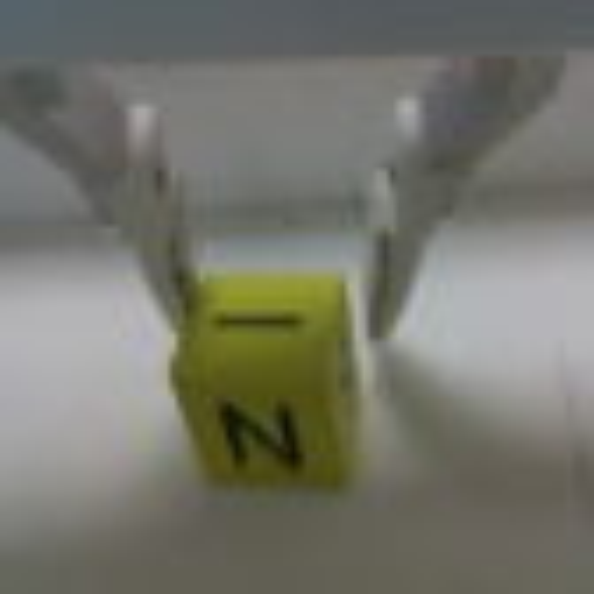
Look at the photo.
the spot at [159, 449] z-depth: 0.176 m
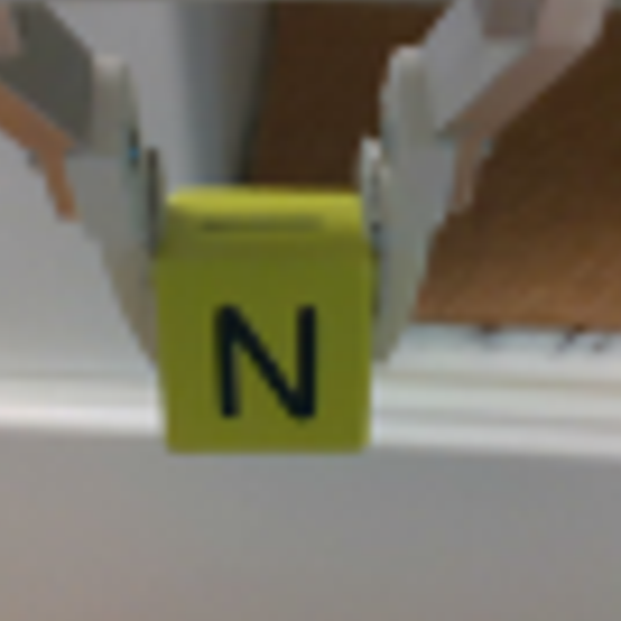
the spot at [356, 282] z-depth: 0.172 m
